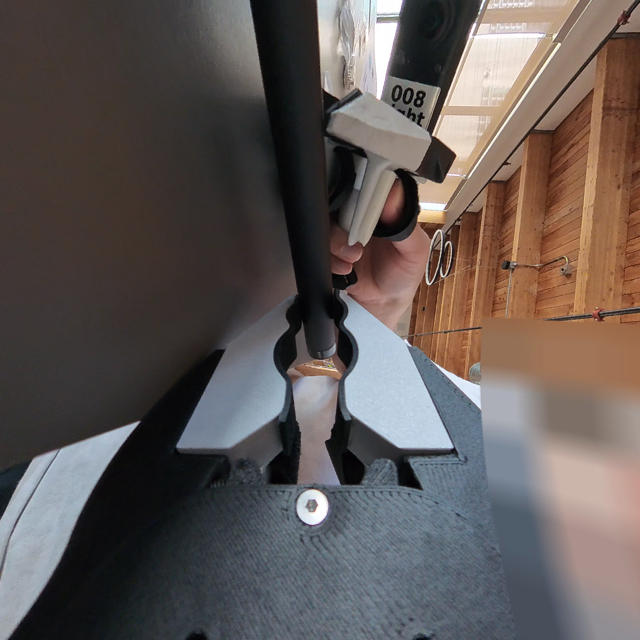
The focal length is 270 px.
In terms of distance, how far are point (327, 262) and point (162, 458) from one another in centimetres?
8.6

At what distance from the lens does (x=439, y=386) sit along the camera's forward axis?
8.0 centimetres

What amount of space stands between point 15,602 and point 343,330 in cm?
17.3

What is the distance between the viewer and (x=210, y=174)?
3.36 inches

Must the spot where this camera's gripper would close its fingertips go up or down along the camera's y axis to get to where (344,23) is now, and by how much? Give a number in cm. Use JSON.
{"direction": "up", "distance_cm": 25.5}

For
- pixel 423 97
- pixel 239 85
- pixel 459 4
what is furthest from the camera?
pixel 423 97

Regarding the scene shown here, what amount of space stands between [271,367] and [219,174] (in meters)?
0.067

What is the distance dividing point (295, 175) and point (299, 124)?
0.044ft

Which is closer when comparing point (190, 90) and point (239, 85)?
point (190, 90)

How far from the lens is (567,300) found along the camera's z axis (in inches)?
123.11

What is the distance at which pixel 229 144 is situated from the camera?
0.306ft

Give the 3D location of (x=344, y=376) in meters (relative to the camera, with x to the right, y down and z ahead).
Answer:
(0.008, 0.018, 0.084)

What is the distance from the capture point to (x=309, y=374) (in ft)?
9.573

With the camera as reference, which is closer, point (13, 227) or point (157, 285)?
point (13, 227)

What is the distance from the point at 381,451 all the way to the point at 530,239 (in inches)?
192.22

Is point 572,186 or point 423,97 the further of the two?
point 572,186

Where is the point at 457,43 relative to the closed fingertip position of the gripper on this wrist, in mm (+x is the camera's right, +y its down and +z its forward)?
(83, -151, 8)

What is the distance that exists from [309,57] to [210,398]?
0.094m

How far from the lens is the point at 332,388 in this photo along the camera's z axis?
1.146 ft

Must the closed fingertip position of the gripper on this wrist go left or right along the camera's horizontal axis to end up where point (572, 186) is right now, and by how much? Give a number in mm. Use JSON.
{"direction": "right", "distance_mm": 3123}

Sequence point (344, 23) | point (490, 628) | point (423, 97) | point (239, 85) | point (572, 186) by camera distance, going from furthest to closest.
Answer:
point (572, 186) → point (344, 23) → point (423, 97) → point (239, 85) → point (490, 628)

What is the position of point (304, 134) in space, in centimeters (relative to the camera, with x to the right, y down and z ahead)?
(-0.5, -5.4, 7.8)

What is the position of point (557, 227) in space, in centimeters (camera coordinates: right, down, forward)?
(306.9, -118.9, 346.5)

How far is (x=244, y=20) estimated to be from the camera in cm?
9.3

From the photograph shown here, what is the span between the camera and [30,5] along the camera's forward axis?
0.039 metres

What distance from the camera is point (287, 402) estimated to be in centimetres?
7.5

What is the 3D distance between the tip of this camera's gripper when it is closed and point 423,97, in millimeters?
158
